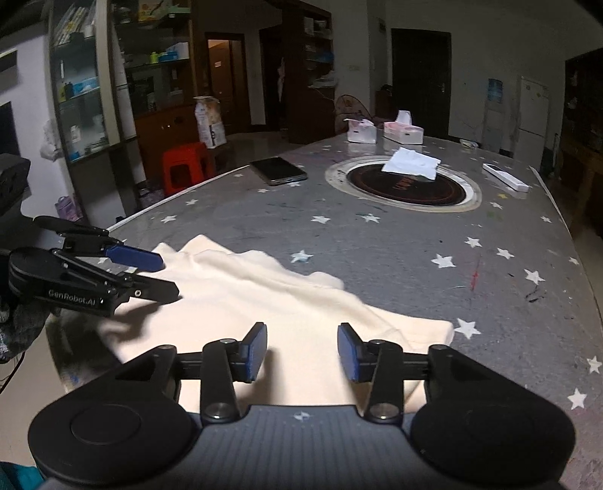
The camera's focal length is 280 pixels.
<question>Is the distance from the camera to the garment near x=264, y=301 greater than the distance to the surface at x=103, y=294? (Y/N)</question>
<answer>Y.</answer>
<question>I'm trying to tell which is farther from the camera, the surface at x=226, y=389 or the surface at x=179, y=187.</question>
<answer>The surface at x=179, y=187.</answer>
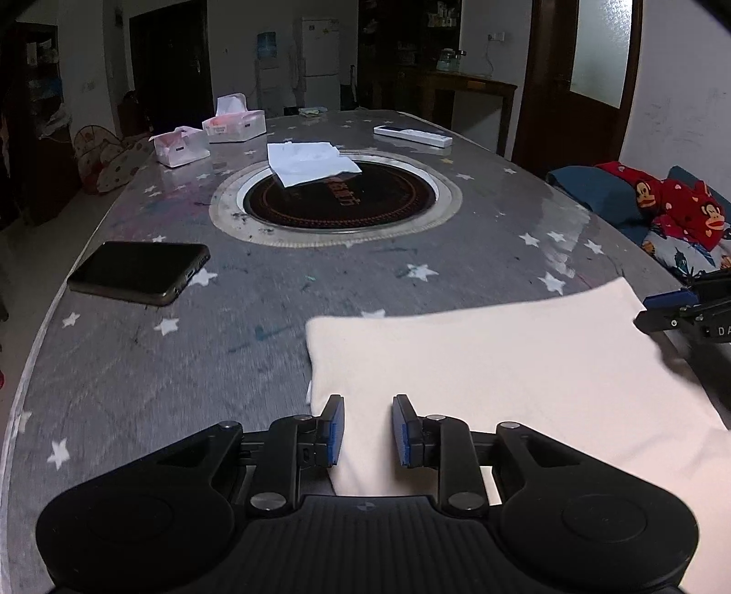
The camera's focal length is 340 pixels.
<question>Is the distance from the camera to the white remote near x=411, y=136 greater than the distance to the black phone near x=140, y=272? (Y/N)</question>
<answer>Y.</answer>
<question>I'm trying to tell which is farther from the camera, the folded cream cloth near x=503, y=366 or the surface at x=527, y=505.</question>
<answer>The folded cream cloth near x=503, y=366.</answer>
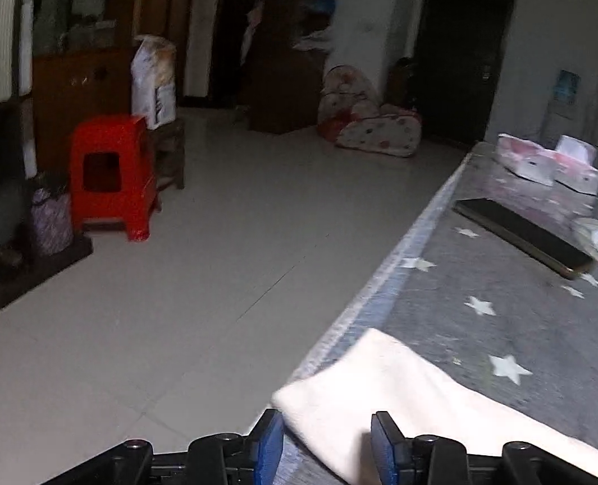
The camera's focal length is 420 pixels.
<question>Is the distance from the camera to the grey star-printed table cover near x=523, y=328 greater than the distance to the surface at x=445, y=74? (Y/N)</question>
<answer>N.</answer>
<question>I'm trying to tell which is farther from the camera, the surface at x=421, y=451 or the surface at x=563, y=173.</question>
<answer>The surface at x=563, y=173.</answer>
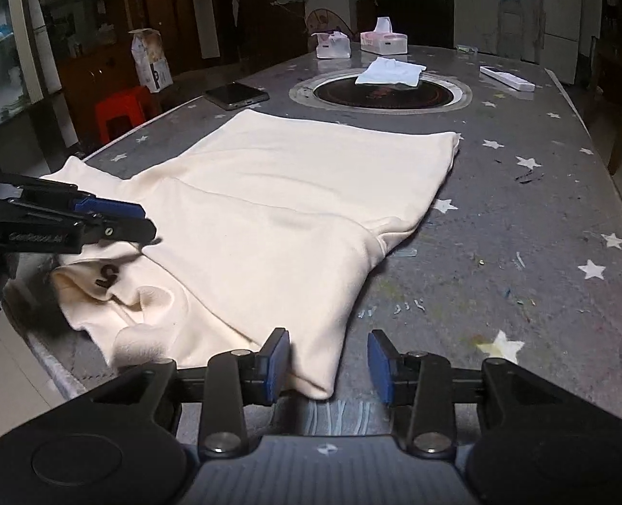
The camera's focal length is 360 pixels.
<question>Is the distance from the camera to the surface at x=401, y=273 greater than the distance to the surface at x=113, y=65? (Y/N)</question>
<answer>N.</answer>
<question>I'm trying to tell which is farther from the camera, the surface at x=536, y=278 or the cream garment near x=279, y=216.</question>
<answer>The cream garment near x=279, y=216.</answer>
